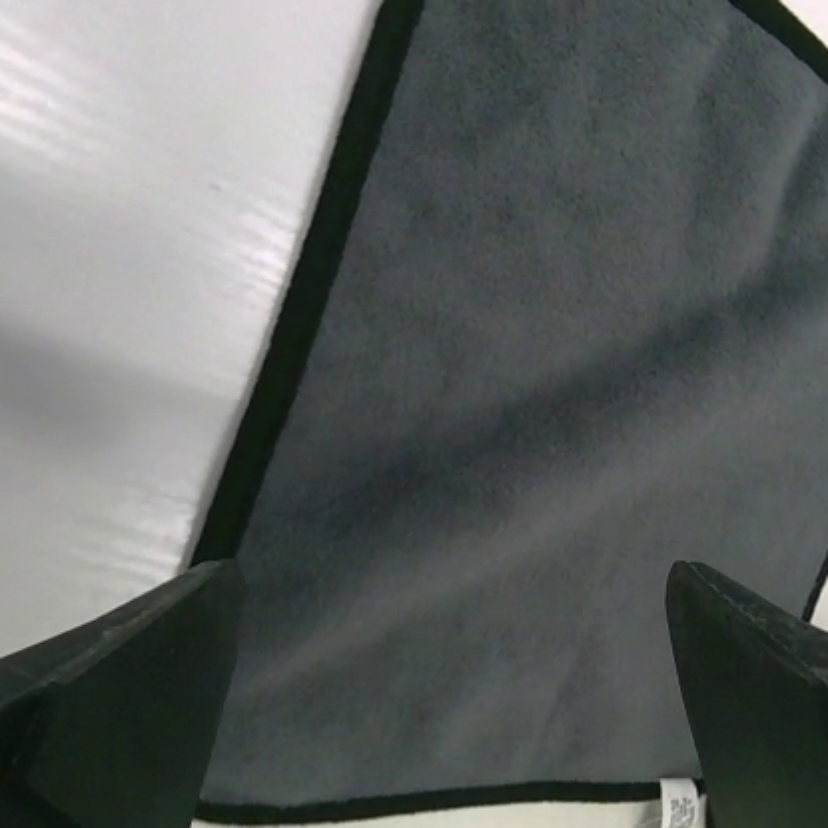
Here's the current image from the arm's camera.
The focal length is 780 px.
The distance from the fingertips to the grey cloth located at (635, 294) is 13.9 centimetres.
